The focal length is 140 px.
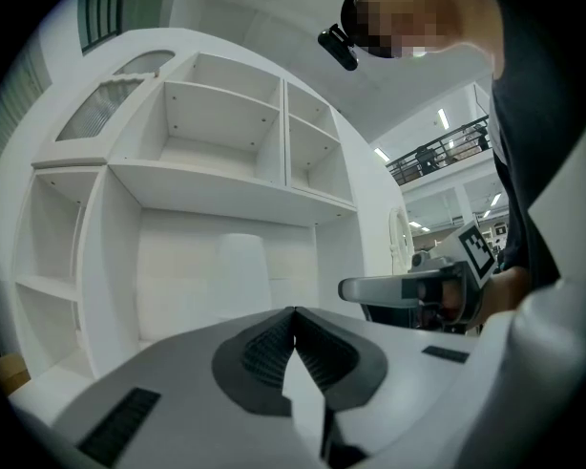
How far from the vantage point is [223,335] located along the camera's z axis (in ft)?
0.224

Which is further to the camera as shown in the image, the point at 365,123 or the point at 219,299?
the point at 365,123

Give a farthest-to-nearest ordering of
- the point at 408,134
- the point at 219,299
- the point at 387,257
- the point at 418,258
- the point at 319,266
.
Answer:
the point at 408,134 > the point at 387,257 > the point at 319,266 > the point at 219,299 > the point at 418,258

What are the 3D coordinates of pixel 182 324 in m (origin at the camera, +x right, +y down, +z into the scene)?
(-0.347, 0.284, 0.342)

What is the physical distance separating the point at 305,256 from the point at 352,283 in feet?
1.634

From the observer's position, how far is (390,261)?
1073 millimetres

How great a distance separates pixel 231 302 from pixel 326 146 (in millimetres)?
656

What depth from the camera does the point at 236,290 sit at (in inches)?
10.37

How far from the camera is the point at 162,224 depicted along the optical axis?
36.9cm

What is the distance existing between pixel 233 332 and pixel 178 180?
1.061ft

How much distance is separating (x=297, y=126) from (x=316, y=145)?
12.8cm

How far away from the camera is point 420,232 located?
16.568ft

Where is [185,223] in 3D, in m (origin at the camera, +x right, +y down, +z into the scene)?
(-0.357, -0.038, 0.411)

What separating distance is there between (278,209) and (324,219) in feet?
0.666

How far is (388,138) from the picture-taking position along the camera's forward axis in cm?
372.7

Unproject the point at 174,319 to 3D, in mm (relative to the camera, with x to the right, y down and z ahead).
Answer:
(-371, 267, 332)

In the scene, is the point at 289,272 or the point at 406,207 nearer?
the point at 289,272

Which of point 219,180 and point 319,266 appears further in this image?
point 319,266

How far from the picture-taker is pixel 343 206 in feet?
1.458

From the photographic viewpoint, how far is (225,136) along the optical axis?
1.536 feet

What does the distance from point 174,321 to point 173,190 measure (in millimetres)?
391

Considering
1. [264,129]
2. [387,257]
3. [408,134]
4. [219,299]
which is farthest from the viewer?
[408,134]

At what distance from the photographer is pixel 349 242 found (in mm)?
498
